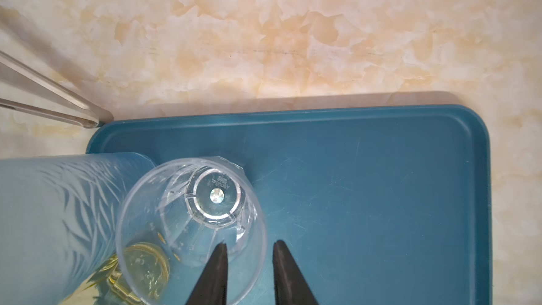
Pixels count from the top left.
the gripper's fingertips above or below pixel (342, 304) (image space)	above
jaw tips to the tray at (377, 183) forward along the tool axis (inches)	4.0
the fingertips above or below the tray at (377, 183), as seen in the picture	below
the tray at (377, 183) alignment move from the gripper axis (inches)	right by 4.9, down by 1.6
